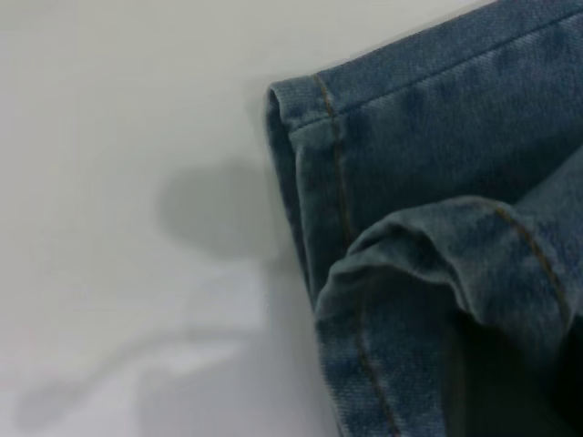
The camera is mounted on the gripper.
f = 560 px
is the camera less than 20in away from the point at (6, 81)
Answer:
yep
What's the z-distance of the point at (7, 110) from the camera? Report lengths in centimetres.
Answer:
20.7cm
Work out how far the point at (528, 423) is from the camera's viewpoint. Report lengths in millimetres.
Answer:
83mm
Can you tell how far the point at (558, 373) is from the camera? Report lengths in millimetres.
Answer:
103mm
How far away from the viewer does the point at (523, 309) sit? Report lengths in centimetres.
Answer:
11.2cm
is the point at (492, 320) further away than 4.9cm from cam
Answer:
yep
